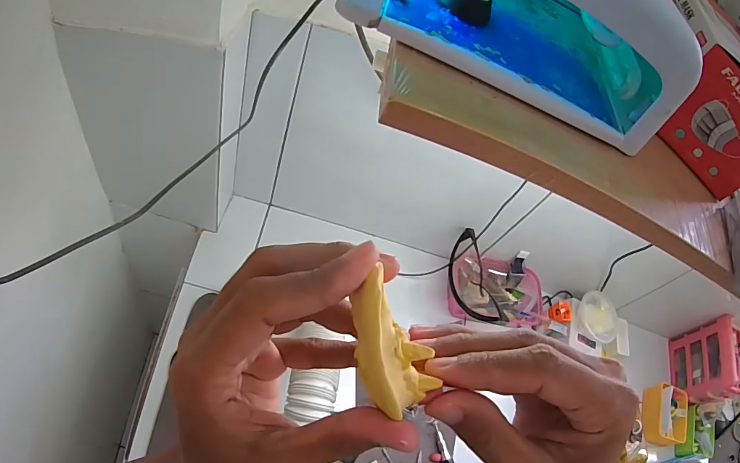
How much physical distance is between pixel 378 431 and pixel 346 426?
13 mm

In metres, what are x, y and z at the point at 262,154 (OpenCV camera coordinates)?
(-0.177, -0.131, 0.728)

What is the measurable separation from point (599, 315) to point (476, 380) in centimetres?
75.6

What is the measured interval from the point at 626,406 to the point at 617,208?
115 millimetres

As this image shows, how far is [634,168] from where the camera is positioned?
240 millimetres

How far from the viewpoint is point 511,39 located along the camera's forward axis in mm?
244

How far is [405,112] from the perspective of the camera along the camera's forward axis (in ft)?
0.650

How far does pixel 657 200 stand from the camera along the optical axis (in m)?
0.235

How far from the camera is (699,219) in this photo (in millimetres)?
249

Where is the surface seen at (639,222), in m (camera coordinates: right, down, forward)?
(0.157, -0.010, 0.225)

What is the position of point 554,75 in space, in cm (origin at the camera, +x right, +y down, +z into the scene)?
(11.0, -9.3, 23.7)

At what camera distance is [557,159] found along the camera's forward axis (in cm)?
21.0

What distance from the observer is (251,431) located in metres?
0.154

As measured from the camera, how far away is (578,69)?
0.255 metres

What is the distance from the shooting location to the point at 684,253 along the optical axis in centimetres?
23.8
